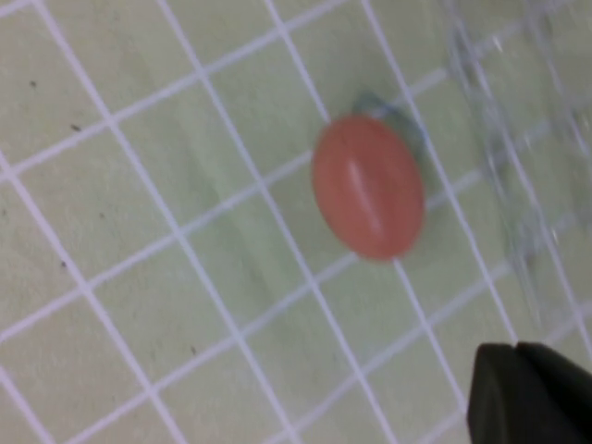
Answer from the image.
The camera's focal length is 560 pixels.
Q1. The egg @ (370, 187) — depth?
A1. about 21.6 cm

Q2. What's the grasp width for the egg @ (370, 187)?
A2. about 4.2 cm

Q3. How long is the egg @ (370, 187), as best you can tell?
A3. about 5.9 cm

